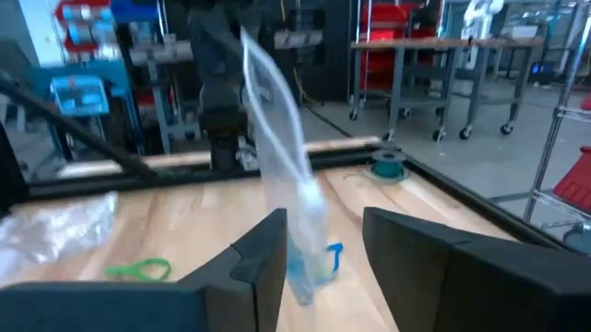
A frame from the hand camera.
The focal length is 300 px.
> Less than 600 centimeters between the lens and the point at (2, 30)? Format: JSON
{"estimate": true}
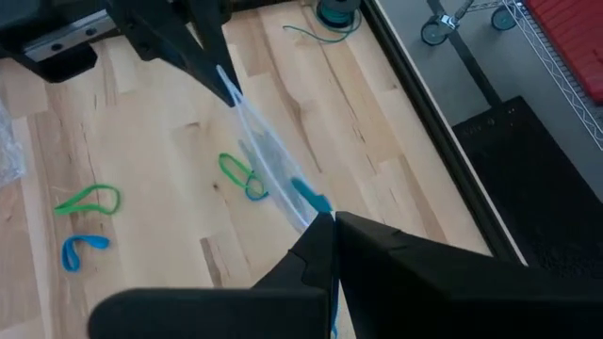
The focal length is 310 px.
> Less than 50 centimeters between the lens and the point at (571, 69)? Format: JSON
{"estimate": false}
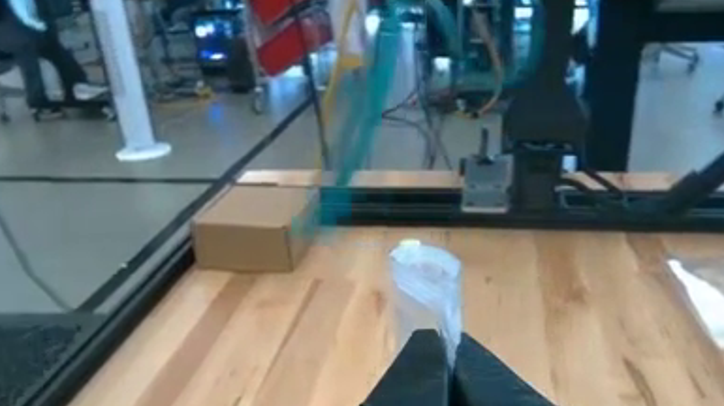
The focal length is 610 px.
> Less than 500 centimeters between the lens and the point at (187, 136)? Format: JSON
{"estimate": true}
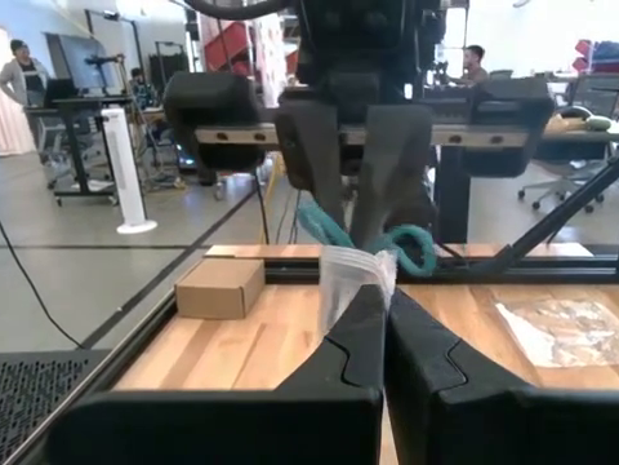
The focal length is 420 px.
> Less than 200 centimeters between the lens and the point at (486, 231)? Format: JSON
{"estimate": false}
